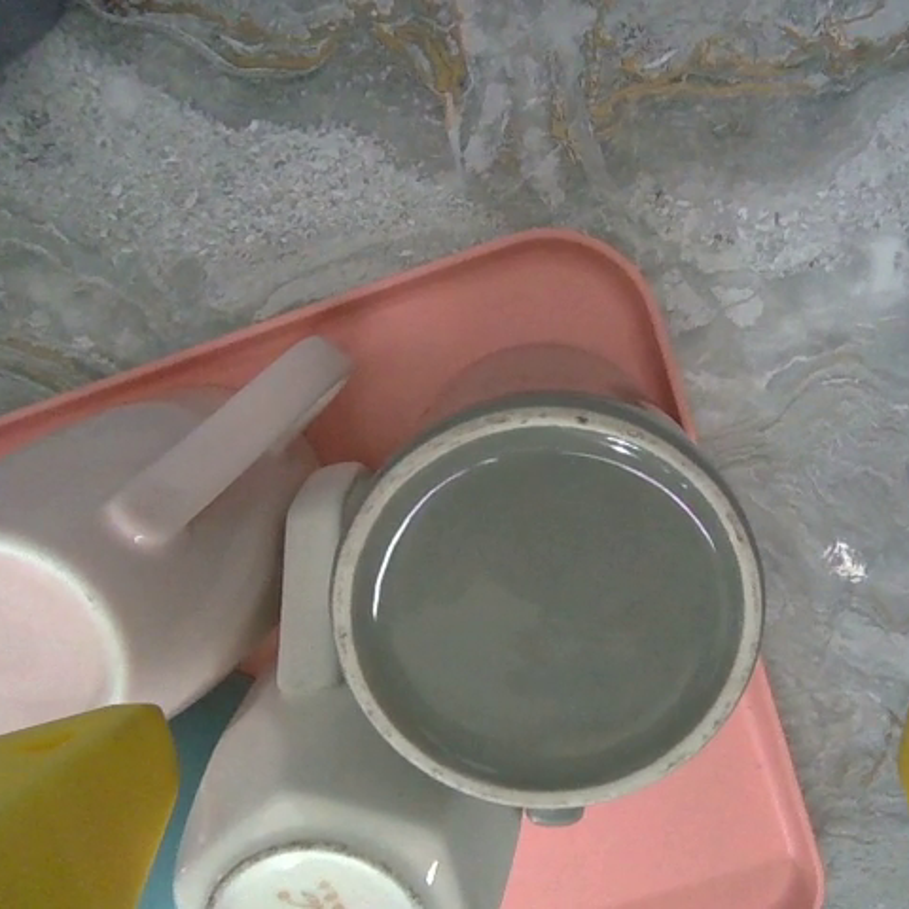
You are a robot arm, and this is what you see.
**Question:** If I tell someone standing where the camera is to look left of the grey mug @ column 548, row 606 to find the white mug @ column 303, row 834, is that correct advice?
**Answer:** yes

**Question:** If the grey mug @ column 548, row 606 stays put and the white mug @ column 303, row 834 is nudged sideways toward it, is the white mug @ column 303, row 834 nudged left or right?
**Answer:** right

